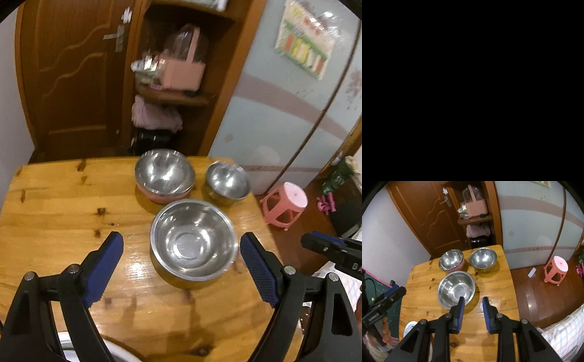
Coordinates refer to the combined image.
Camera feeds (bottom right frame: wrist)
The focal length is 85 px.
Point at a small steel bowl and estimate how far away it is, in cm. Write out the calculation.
Pixel: (483, 259)
Opposite edges: (472, 266), (496, 252)
Span in the image = sqrt((496 - 472)^2 + (266 - 252)^2) = 28 px
Physical span ≈ 11.0 cm
Distance from the camera = focal length * physical span / span in the image = 85 * 11.0 / 28 = 33.4 cm
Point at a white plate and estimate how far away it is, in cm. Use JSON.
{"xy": [409, 327], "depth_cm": 27.7}
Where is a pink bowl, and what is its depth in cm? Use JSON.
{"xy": [451, 261], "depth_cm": 39.2}
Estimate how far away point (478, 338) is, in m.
0.232
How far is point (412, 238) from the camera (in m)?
1.094
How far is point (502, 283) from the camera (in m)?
0.312
